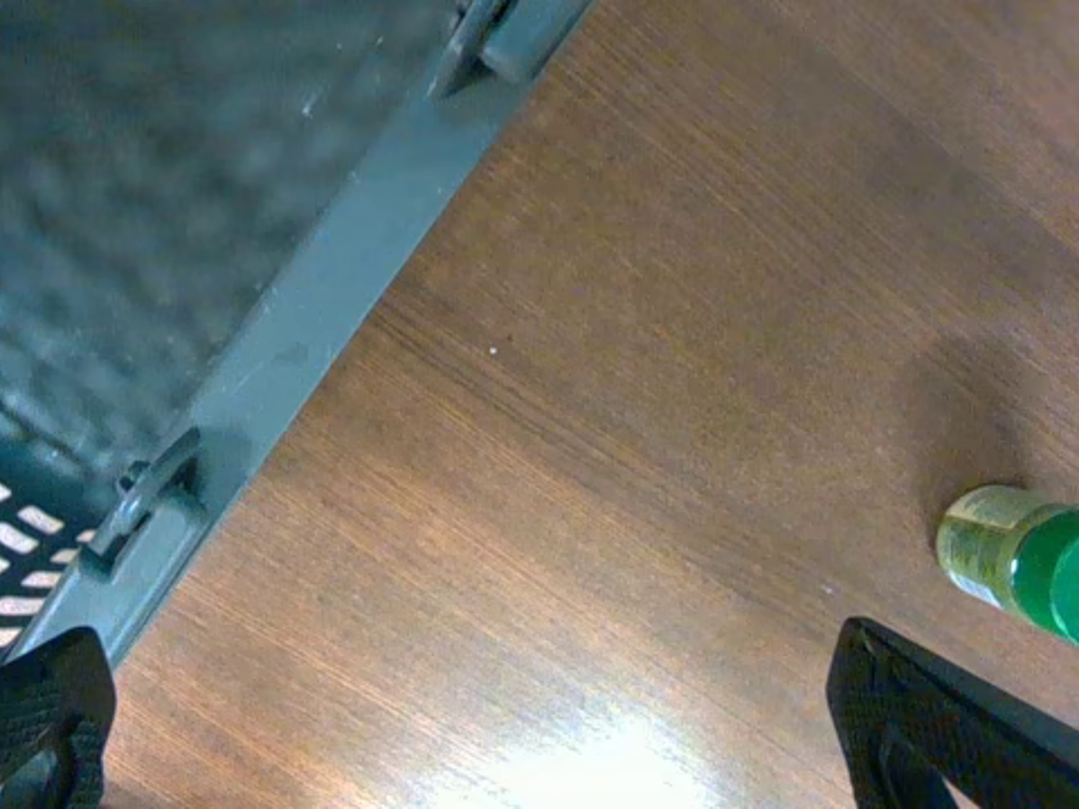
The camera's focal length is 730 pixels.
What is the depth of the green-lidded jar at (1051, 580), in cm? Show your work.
Physical span ≈ 6.2 cm
Endpoints: (1037, 625), (1075, 507)
Span in the image = sqrt((1075 - 1037)^2 + (625 - 507)^2) = 124 px
Distance from the camera = focal length * physical span / span in the image = 730 * 6.2 / 124 = 36.5 cm
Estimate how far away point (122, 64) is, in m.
0.351
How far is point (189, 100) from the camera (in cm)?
35.4
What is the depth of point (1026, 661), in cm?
44.7
